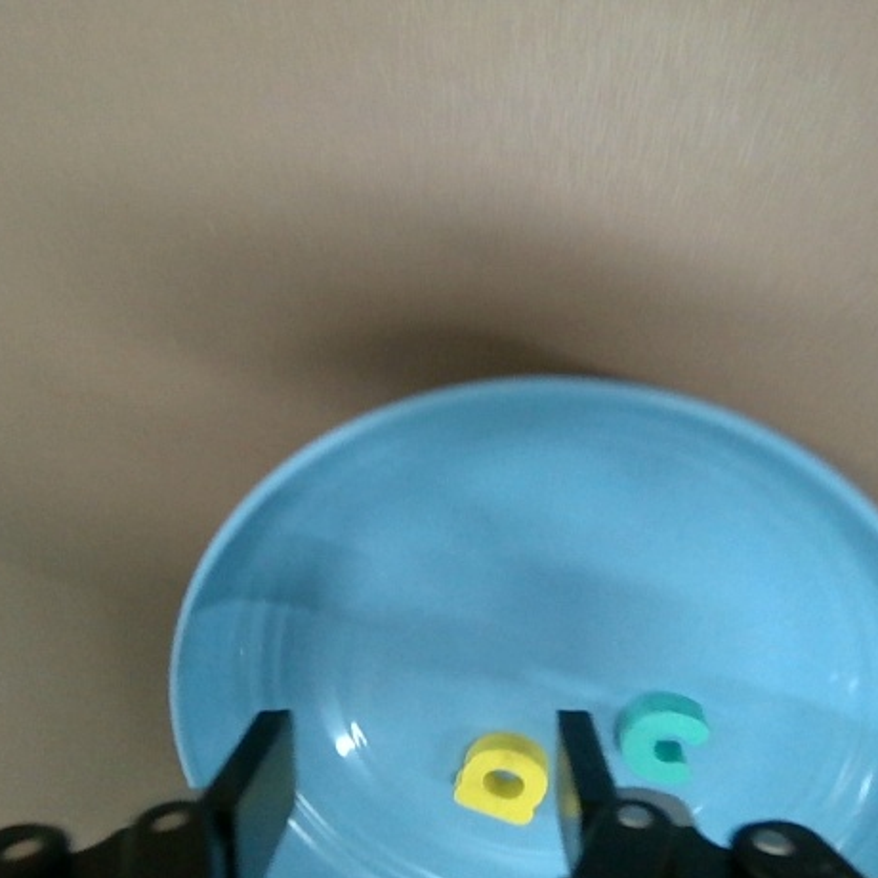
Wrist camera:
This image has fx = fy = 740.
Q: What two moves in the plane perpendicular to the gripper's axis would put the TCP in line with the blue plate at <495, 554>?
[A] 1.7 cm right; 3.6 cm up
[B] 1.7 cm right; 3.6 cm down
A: A
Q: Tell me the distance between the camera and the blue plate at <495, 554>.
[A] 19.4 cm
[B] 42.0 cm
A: A
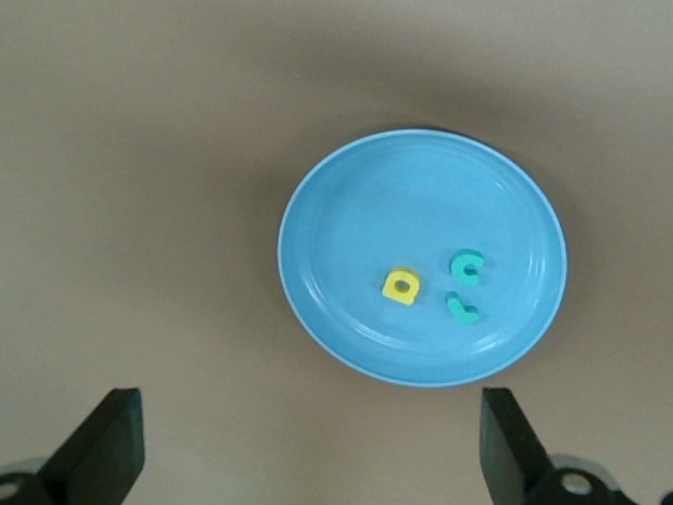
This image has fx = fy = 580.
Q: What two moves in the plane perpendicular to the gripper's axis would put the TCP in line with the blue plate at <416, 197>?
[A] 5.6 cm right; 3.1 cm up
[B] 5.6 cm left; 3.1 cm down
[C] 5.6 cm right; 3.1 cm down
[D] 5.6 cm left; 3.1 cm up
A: A
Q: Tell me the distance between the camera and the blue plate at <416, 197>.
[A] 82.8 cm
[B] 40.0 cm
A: B
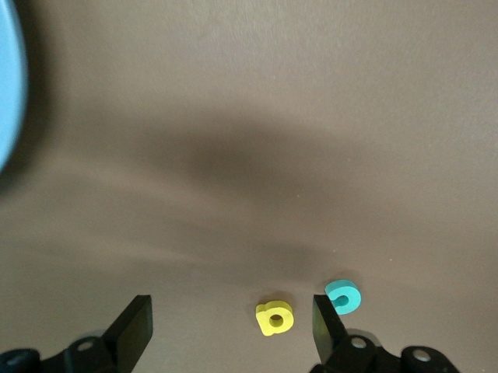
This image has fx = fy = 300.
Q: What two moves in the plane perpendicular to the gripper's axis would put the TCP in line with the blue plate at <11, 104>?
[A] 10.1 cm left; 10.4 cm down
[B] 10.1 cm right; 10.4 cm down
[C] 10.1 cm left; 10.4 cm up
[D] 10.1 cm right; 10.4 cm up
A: C
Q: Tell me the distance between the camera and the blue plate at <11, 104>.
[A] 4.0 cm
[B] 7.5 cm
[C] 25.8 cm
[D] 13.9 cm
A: D
